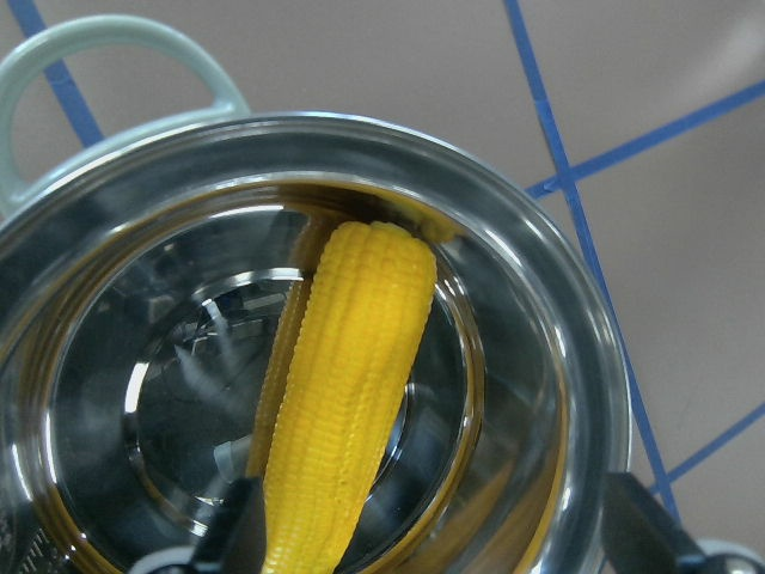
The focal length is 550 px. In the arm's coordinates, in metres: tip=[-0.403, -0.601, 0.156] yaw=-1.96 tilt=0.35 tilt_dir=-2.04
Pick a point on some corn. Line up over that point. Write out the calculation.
Corn: pixel (367, 310)
Spot straight below the gripper: (363, 416)
Offset right in the image ≈ 0.002 m
Offset up in the image ≈ 0.042 m
Image right, in the arm's axes = (cos(yaw), sin(yaw)) = (cos(-1.96), sin(-1.96)) = (-0.379, -0.925)
Image up, in the arm's axes = (-sin(yaw), cos(yaw)) = (0.925, -0.379)
Move = offset right × image right + offset up × image up = 0.002 × (-0.379, -0.925) + 0.042 × (0.925, -0.379) = (0.038, -0.018) m
Goal = tip + move = (-0.403, -0.601) + (0.038, -0.018) = (-0.365, -0.619) m
Distance to move = √(0.038² + (-0.018)²) = 0.042 m
Lined up already (within 0.02 m)? 0.042 ≥ 0.02, so no
